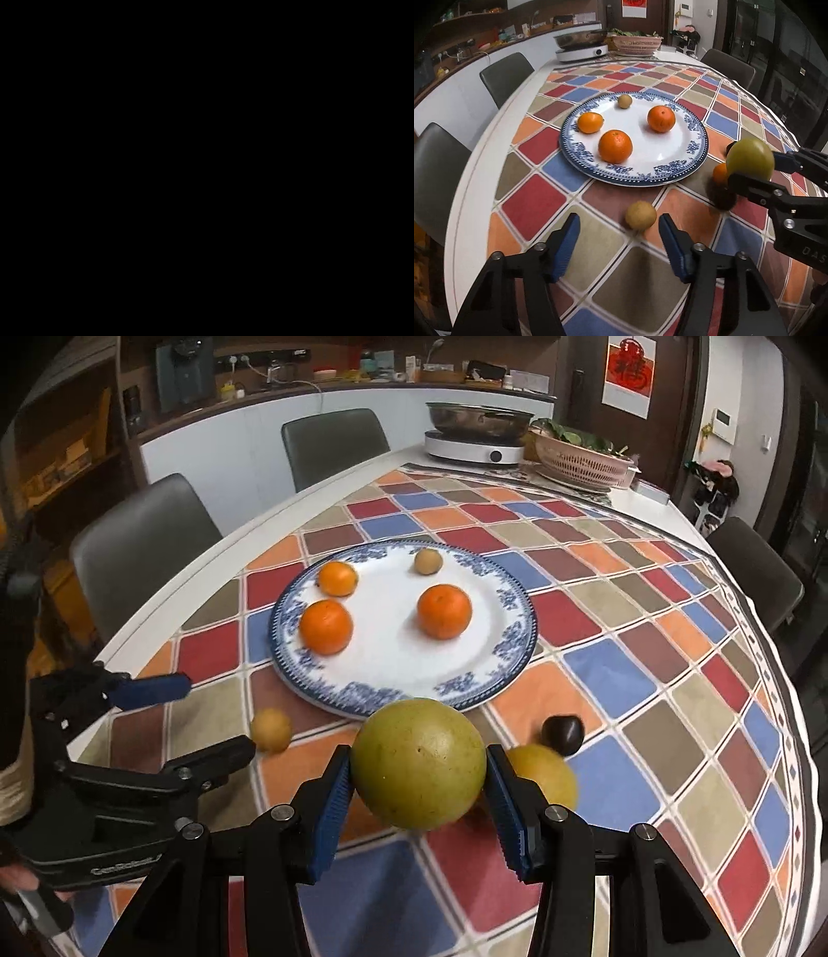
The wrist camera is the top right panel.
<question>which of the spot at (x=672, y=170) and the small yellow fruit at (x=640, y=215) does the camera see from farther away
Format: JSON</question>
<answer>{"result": "spot at (x=672, y=170)"}</answer>
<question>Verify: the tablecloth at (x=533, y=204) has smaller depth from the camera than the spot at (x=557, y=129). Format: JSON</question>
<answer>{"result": true}</answer>
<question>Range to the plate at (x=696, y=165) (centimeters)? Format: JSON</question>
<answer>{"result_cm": 17.1}</answer>
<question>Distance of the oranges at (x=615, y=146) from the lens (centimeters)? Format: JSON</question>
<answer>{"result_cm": 16.8}</answer>
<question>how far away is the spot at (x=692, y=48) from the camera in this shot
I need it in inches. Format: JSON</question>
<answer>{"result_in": 54.3}</answer>
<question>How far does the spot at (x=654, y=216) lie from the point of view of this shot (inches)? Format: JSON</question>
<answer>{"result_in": 5.3}</answer>
